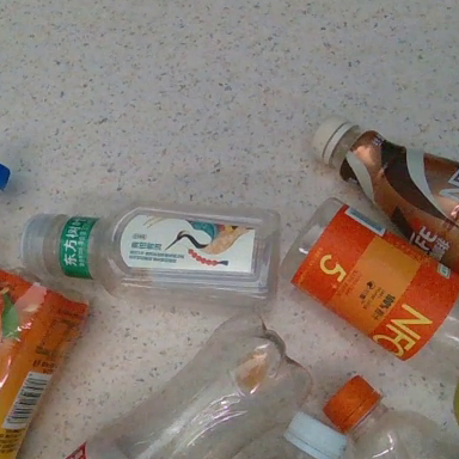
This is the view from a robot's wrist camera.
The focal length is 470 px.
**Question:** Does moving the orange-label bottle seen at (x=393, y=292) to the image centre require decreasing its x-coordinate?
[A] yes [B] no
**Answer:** A

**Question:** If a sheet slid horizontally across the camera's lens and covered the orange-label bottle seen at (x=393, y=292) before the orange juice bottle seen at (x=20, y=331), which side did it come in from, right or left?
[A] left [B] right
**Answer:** B

